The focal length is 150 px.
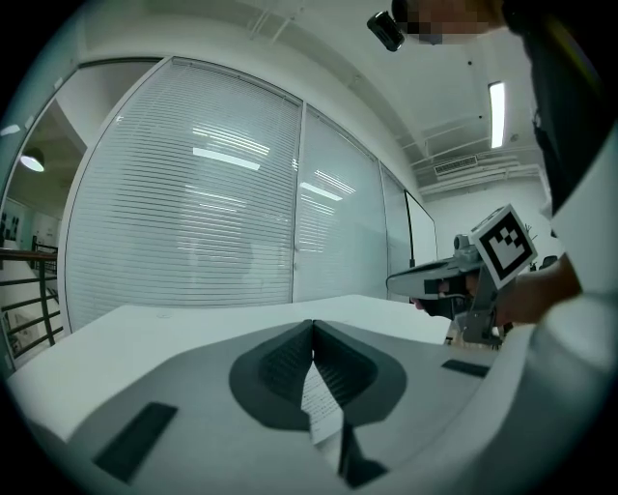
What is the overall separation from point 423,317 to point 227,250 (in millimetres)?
794

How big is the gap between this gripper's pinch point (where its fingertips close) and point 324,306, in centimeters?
57.4

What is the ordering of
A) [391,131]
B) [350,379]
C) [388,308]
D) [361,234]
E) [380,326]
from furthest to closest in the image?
[391,131] > [361,234] > [388,308] > [380,326] > [350,379]

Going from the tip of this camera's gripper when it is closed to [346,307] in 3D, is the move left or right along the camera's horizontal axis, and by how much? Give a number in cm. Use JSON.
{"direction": "right", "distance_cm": 15.7}

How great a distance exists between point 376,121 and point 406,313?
255.1 cm

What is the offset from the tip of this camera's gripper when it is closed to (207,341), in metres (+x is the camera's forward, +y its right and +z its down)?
(0.147, -0.241, 0.162)

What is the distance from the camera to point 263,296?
24.26 inches

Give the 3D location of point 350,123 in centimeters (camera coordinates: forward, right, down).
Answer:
(122.4, 42.2, -130.3)

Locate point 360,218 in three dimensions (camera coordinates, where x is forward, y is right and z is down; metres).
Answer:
(1.108, 0.404, -0.234)

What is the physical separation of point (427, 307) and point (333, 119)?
1480mm

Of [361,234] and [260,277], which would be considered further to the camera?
[361,234]

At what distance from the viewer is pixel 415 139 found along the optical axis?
1841 mm

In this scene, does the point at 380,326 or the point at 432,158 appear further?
the point at 432,158

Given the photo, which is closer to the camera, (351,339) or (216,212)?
(351,339)

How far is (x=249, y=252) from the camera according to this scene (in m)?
0.599

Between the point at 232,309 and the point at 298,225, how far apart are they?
1.643 ft

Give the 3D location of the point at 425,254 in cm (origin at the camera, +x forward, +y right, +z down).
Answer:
(114.5, 107.3, 6.7)

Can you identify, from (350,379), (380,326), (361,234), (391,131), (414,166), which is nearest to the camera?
(350,379)

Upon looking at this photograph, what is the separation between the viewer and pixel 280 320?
0.450 m

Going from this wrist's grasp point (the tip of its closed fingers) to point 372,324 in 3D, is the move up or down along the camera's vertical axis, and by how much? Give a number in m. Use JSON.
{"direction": "down", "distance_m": 0.195}

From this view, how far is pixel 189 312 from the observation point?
1.298ft

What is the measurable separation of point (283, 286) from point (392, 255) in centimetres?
124.9

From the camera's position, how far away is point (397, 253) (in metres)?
1.503

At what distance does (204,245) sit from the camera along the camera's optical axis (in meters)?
0.490

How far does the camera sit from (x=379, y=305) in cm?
62.9

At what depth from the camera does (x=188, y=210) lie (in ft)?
1.503

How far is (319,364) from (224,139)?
33.84 inches
